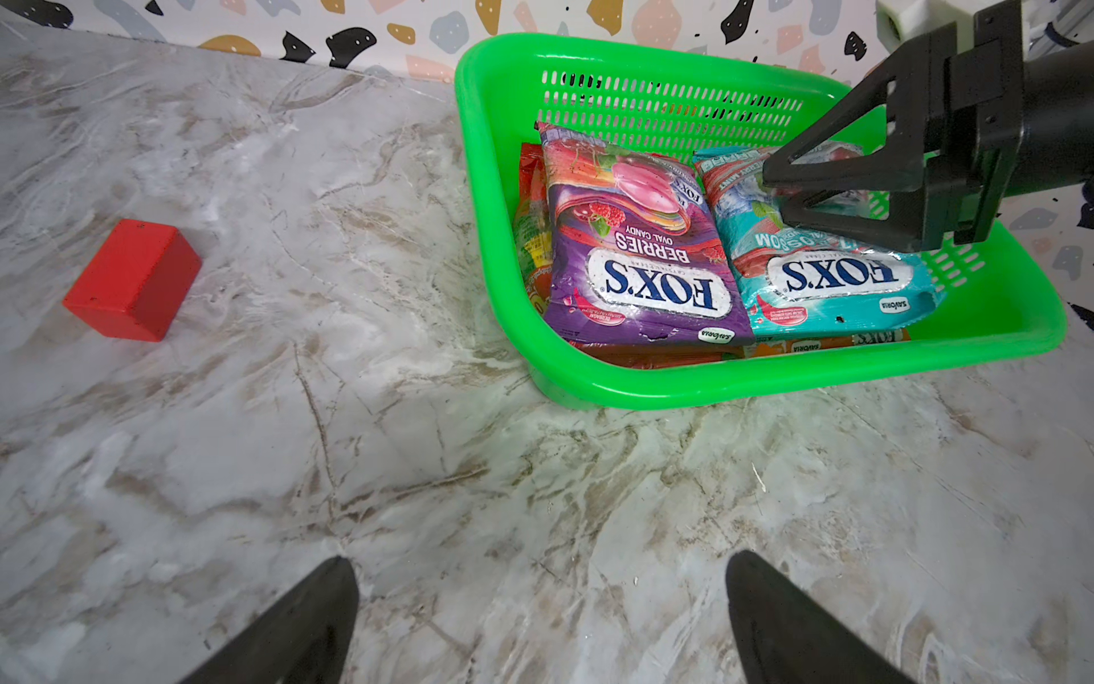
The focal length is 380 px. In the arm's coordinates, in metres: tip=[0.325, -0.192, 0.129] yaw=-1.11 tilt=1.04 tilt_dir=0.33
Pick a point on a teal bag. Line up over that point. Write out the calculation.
Teal bag: pixel (828, 284)
Where the gripper would land: (490, 593)
Gap right in the image ≈ 0.187 m
Gap up in the image ≈ 0.150 m
Image right, in the arm's axes = (cos(yaw), sin(yaw)) = (cos(-1.11), sin(-1.11)) = (0.445, -0.896)
Image up, in the arm's axes = (-sin(yaw), cos(yaw)) = (0.896, 0.445)
Move = gap right × image right + gap up × image up = 0.187 × (0.445, -0.896) + 0.150 × (0.896, 0.445) = (0.218, -0.101) m
New position = tip + move = (0.325, -0.192) + (0.218, -0.101) = (0.543, -0.293) m
Distance to move = √(0.218² + (-0.101)²) = 0.240 m
Already lined up (within 0.02 m)? 0.240 ≥ 0.02, so no
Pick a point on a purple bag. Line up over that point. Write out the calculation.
Purple bag: pixel (639, 260)
Where the gripper would land: (490, 593)
Gap right in the image ≈ 0.065 m
Gap up in the image ≈ 0.147 m
Image right, in the arm's axes = (cos(yaw), sin(yaw)) = (cos(-1.11), sin(-1.11)) = (0.445, -0.896)
Image up, in the arm's axes = (-sin(yaw), cos(yaw)) = (0.896, 0.445)
Move = gap right × image right + gap up × image up = 0.065 × (0.445, -0.896) + 0.147 × (0.896, 0.445) = (0.161, 0.007) m
New position = tip + move = (0.325, -0.192) + (0.161, 0.007) = (0.486, -0.185) m
Distance to move = √(0.161² + 0.007²) = 0.161 m
Already lined up (within 0.02 m)? 0.161 ≥ 0.02, so no
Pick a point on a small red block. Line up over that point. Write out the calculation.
Small red block: pixel (133, 278)
Where the gripper would land: (490, 593)
Gap right in the image ≈ -0.197 m
Gap up in the image ≈ 0.131 m
Image right, in the arm's axes = (cos(yaw), sin(yaw)) = (cos(-1.11), sin(-1.11)) = (0.445, -0.896)
Image up, in the arm's axes = (-sin(yaw), cos(yaw)) = (0.896, 0.445)
Move = gap right × image right + gap up × image up = -0.197 × (0.445, -0.896) + 0.131 × (0.896, 0.445) = (0.030, 0.235) m
New position = tip + move = (0.325, -0.192) + (0.030, 0.235) = (0.355, 0.043) m
Distance to move = √(0.030² + 0.235²) = 0.237 m
Already lined up (within 0.02 m)? 0.237 ≥ 0.02, so no
